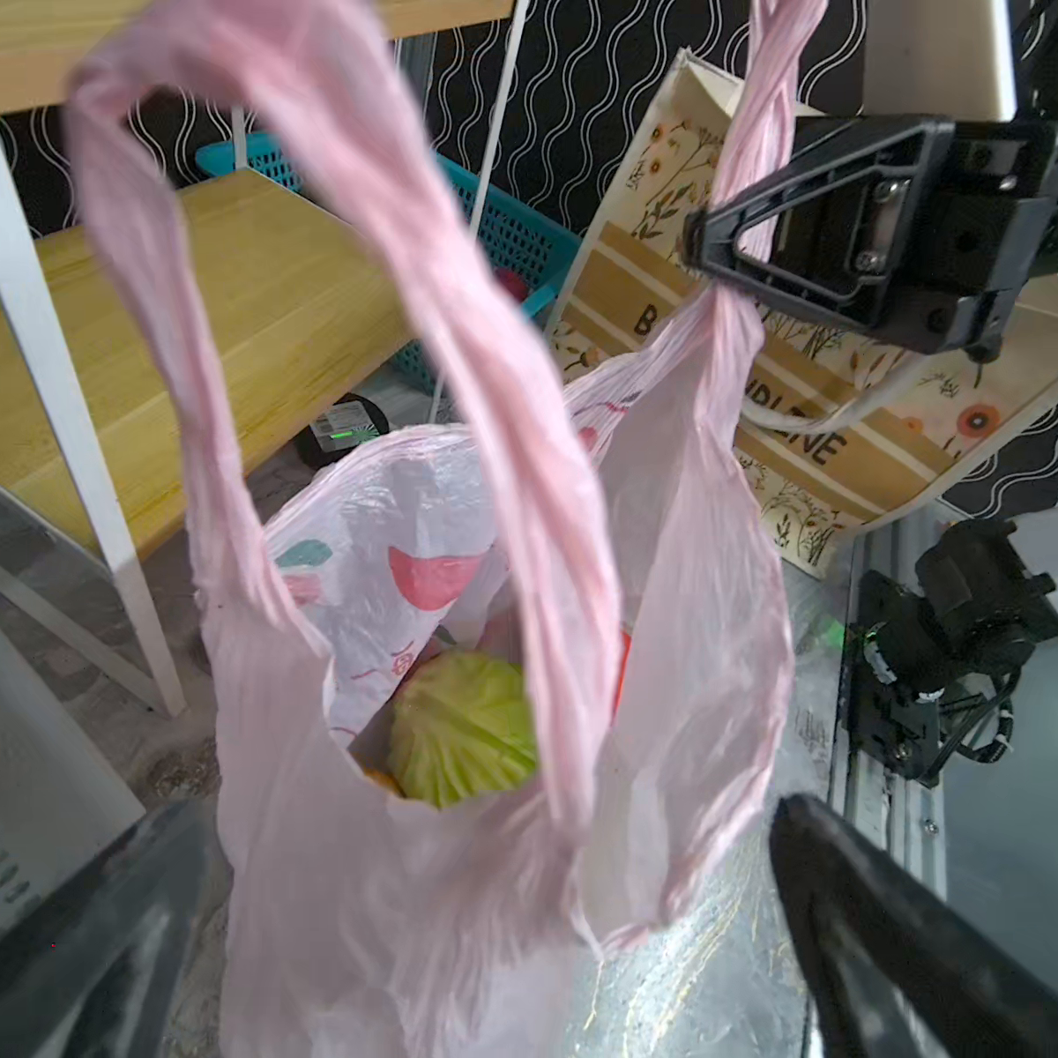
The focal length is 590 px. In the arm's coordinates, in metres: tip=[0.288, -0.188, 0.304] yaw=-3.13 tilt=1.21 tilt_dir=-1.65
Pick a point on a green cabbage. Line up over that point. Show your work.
Green cabbage: at (463, 729)
Going straight down, the gripper lands at: (357, 1001)
Gap right in the picture ≈ 0.037 m
Gap up in the picture ≈ 0.105 m
Picture right, in the arm's axes = (cos(yaw), sin(yaw)) = (cos(-3.13), sin(-3.13)) = (-1.000, -0.012)
Picture up, in the arm's axes = (-sin(yaw), cos(yaw)) = (0.012, -1.000)
Move = gap right · picture right + gap up · picture up = 0.037 · (-1.000, -0.012) + 0.105 · (0.012, -1.000) = (-0.036, -0.105) m
Goal = tip + move = (0.288, -0.188) + (-0.036, -0.105) = (0.252, -0.293) m
Distance to move = √((-0.036)² + (-0.105)²) = 0.111 m
Lined up already (within 0.02 m)? 0.111 ≥ 0.02, so no
